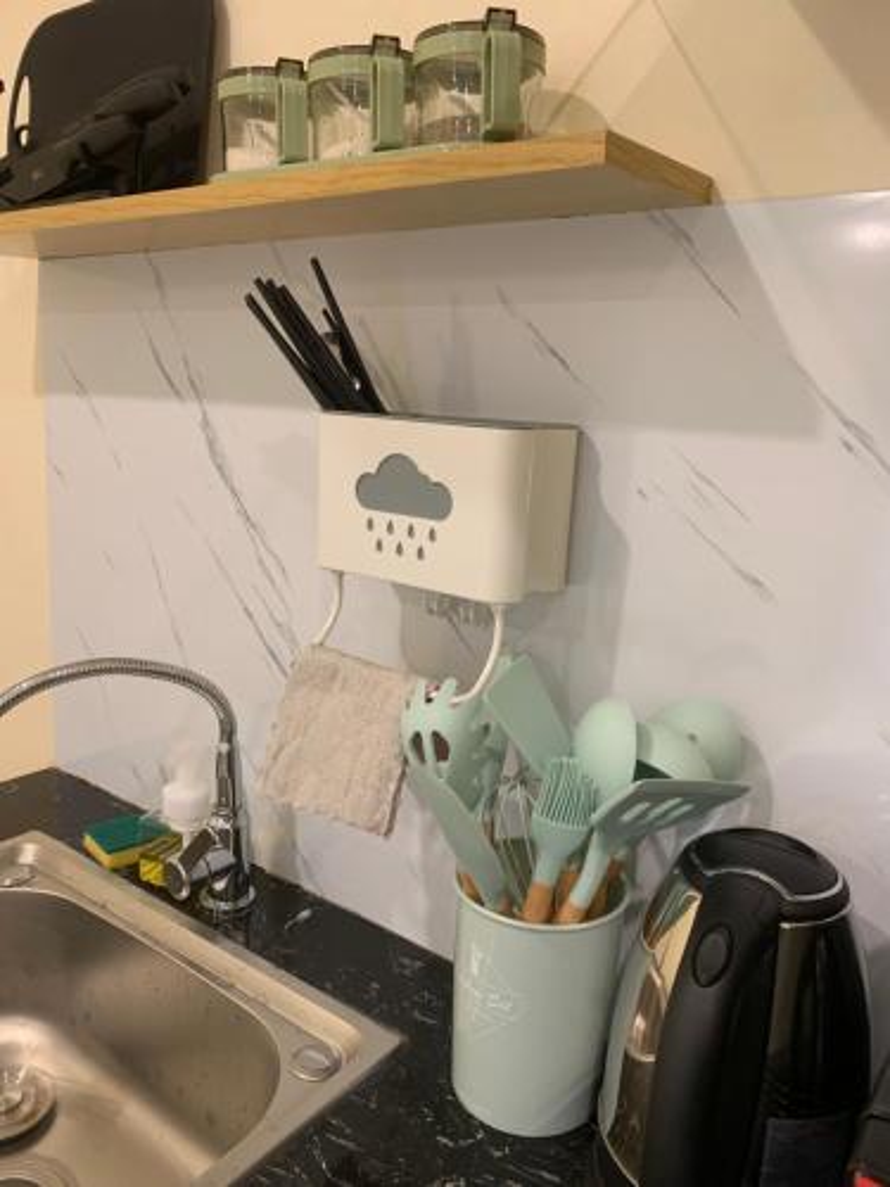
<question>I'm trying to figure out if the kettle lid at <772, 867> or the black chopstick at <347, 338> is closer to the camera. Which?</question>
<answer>the kettle lid</answer>
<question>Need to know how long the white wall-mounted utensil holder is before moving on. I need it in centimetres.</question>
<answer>19.7cm</answer>
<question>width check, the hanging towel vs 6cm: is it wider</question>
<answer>yes</answer>
